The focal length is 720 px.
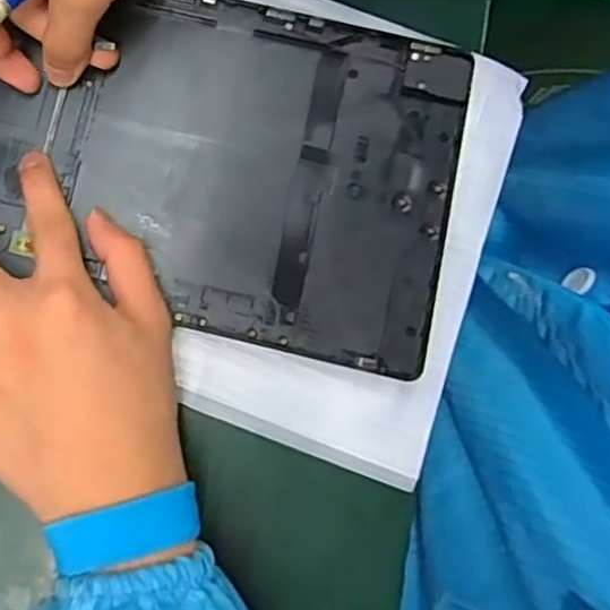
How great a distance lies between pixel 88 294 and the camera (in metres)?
0.272

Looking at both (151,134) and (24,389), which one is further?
(151,134)

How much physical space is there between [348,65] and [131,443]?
0.648ft

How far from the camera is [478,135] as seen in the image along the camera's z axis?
353 mm

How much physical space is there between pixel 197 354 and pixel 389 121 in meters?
0.140

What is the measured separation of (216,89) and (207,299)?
0.099 metres

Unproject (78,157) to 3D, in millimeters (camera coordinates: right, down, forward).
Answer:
(-106, -69, 314)

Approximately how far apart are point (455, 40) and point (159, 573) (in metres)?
0.268

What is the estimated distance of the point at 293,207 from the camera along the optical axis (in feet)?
1.095

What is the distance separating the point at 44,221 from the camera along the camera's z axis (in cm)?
28.4

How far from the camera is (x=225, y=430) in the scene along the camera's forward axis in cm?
33.1

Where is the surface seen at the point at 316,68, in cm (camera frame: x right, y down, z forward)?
(0.4, -11.4, 33.6)

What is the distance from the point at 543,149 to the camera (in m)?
0.444

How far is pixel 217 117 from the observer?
0.329m

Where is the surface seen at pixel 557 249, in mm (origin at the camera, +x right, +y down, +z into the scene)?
(129, -35, 420)

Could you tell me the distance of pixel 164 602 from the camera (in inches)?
10.39

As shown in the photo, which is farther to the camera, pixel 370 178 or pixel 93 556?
pixel 370 178

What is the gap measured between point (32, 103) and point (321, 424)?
0.197m

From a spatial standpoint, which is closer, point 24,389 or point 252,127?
point 24,389

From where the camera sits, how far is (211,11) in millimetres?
324

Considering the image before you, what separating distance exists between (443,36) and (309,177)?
0.317ft
